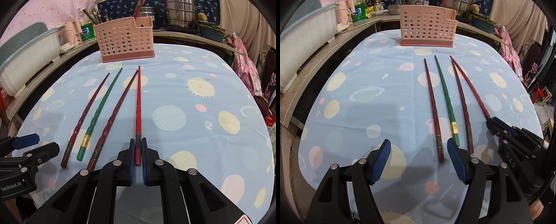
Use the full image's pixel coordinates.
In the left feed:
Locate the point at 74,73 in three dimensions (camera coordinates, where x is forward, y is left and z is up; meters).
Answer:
(0.326, 0.241, 0.160)

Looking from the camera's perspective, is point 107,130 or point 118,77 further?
point 118,77

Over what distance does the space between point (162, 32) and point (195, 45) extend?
0.896 ft

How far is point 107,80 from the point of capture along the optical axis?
23.9 cm

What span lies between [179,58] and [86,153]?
1.139 ft

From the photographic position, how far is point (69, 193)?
1.63 inches

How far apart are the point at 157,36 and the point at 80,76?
62.2 cm

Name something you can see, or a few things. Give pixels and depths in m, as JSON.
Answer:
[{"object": "perforated pink plastic basket", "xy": [125, 43], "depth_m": 0.274}]

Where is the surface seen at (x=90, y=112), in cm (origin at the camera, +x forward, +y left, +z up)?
(17.6, 8.5, 0.5)

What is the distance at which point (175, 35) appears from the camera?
1.711 ft

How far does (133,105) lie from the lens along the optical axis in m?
0.17

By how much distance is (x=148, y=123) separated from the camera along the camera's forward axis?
147 millimetres

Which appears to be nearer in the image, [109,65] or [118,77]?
[118,77]

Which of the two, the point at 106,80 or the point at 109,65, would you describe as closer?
the point at 106,80

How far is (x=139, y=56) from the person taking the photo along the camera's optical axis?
1.013 feet

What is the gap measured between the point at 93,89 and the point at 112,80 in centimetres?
4.8

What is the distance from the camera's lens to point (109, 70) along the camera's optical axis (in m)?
0.27

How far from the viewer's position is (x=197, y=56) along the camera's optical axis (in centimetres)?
29.7
